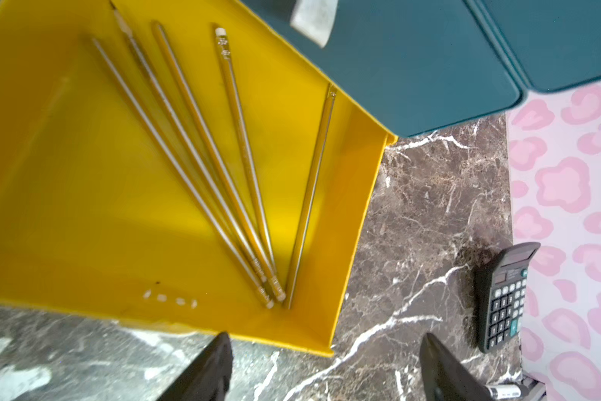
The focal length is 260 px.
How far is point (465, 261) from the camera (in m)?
0.356
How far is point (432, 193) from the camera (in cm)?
32.1
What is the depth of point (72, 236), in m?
0.142
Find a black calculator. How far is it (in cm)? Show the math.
Pixel: (500, 283)
Endpoints: (485, 353), (510, 247)
Size in the image = sqrt((510 - 485)**2 + (353 - 247)**2) = 109 px
Physical size ~ 14.3 cm
Distance from the camera = focal length * physical size / size in the image = 260 * 14.3 / 109 = 34.1 cm
